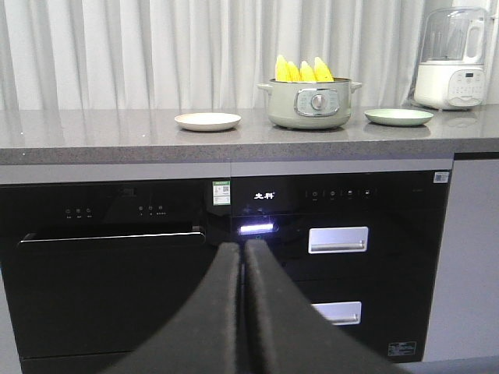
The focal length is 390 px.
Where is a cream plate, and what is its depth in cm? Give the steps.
Position in the image: (191, 125)
Edge pixels: (177, 122), (238, 122)
Size in the image = 238 − 177 = 61 px
True size ≈ 16.8 cm
Depth = focal length × true size ÷ size in the image = 390 × 16.8 ÷ 61 = 107.4 cm
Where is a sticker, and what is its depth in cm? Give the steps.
Position in the image: (221, 186)
Edge pixels: (221, 180), (222, 205)
Size in the image = √((222 − 221)² + (205 − 180)²) = 25 px
True size ≈ 6.3 cm
Depth = focal length × true size ÷ size in the image = 390 × 6.3 ÷ 25 = 98.3 cm
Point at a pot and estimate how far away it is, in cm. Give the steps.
Position in the image: (299, 104)
Edge pixels: (309, 82), (310, 128)
Size in the image = √((310 − 309)² + (128 − 82)²) = 46 px
True size ≈ 12.3 cm
Depth = focal length × true size ÷ size in the image = 390 × 12.3 ÷ 46 = 104.3 cm
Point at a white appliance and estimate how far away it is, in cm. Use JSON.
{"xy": [451, 74], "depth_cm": 136.8}
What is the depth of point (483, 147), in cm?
99.7
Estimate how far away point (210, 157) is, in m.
0.944
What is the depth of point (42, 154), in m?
0.910
